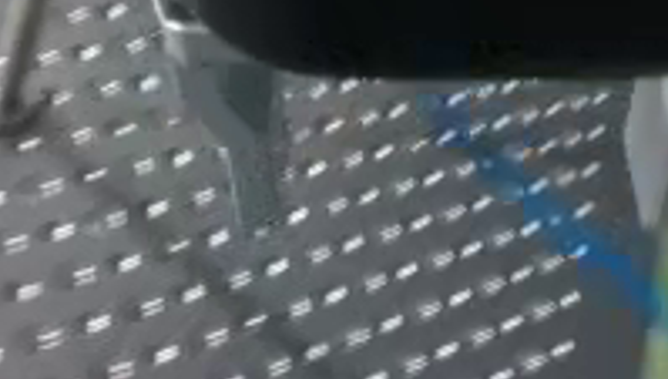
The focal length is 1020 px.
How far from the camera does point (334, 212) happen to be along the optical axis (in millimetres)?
327

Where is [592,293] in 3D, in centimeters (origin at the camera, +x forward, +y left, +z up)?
(35.4, -9.0, -3.6)

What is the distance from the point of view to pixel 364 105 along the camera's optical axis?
0.35 m

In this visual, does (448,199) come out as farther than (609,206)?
No

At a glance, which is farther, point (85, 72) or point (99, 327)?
point (85, 72)

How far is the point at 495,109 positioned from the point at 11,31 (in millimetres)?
182

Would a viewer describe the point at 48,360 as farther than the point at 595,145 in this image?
No

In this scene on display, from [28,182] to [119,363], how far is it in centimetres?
5.8

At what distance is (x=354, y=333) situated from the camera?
0.31 meters

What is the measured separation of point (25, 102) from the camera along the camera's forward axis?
0.30 metres

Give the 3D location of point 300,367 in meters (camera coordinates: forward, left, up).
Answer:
(0.296, 0.010, -0.051)

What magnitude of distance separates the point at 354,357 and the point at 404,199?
6.2 centimetres

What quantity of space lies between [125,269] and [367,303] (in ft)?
0.24

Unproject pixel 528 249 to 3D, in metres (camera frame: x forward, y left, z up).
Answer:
(0.352, -0.068, -0.021)

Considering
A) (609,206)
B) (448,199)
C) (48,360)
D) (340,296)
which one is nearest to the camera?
(48,360)

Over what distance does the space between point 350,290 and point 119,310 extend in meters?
0.07

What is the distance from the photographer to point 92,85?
0.32 metres

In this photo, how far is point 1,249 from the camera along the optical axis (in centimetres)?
28.1

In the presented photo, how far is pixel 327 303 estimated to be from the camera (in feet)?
1.02

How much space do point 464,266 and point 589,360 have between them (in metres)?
0.05

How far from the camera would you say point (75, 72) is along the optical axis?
0.32 metres

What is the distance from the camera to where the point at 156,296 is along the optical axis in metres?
0.29

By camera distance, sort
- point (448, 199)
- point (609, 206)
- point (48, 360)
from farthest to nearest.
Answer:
point (609, 206) → point (448, 199) → point (48, 360)
